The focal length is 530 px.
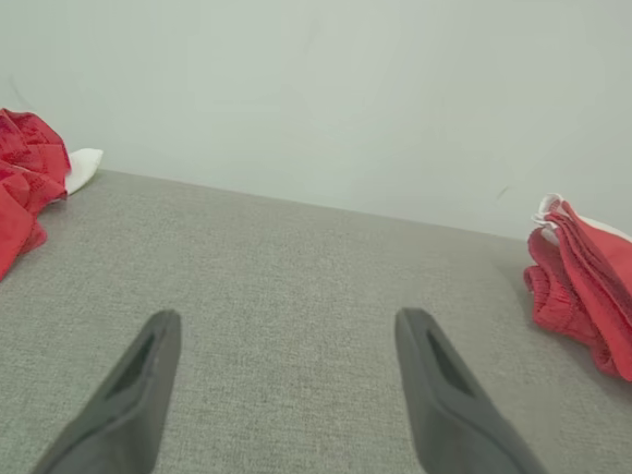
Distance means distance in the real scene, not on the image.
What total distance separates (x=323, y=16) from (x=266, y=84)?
3.60 inches

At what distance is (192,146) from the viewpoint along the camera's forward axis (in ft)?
2.125

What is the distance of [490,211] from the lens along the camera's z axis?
69.4 centimetres

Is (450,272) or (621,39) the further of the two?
(621,39)

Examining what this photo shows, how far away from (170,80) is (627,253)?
48.7cm

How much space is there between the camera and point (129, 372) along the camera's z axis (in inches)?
3.46

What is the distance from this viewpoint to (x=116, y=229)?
1.217ft

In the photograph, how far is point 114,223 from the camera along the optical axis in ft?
1.239

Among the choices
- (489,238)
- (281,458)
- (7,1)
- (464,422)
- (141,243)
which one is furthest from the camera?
(7,1)

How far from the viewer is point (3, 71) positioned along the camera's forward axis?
0.606 meters

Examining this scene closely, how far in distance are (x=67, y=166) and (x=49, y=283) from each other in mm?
165

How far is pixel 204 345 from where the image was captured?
0.271m

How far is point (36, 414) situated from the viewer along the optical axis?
216mm

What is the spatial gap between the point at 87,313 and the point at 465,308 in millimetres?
236

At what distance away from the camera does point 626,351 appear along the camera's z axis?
298 mm

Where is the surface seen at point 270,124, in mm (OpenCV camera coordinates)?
(-53, -130, 643)

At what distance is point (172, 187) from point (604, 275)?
0.341 metres

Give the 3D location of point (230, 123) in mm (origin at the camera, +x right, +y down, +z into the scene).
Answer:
(-100, -131, 640)

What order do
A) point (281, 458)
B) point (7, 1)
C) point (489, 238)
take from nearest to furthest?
point (281, 458), point (489, 238), point (7, 1)

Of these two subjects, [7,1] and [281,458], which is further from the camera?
[7,1]

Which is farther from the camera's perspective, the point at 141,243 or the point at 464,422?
the point at 141,243

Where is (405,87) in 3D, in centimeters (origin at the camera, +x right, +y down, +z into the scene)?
(10.1, -16.6, 63.3)

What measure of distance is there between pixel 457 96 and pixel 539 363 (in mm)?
402
